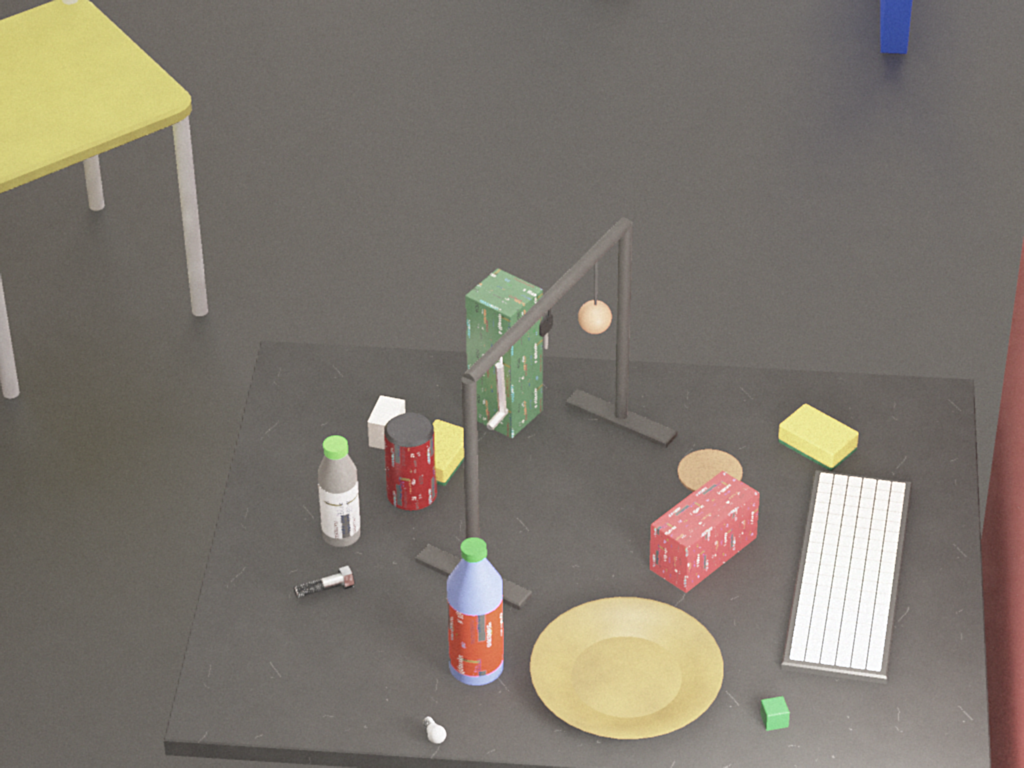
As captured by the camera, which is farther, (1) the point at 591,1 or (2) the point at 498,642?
(1) the point at 591,1

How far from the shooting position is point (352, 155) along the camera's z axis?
216.16 inches

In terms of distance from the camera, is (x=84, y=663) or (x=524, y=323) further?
(x=84, y=663)

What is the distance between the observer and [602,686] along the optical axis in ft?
11.584

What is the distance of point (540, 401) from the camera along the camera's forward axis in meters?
3.905

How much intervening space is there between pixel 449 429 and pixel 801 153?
1.829 m

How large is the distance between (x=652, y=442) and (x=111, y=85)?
1457 mm

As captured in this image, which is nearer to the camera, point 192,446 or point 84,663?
point 84,663

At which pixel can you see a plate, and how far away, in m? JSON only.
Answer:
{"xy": [626, 667], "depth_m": 3.555}

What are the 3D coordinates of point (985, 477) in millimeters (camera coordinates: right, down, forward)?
(793, 157, 4801)

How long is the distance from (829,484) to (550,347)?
1341mm

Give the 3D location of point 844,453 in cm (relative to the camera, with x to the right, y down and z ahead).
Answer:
(44.4, 9.3, 383.0)

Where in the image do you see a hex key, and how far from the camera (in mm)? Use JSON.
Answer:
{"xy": [500, 396], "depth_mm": 3541}

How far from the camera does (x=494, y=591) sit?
11.327 ft

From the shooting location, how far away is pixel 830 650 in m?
3.556

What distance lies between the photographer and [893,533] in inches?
146.11

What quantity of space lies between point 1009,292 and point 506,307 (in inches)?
66.16

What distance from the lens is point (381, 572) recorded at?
12.101 feet

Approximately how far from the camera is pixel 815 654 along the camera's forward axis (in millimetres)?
3551
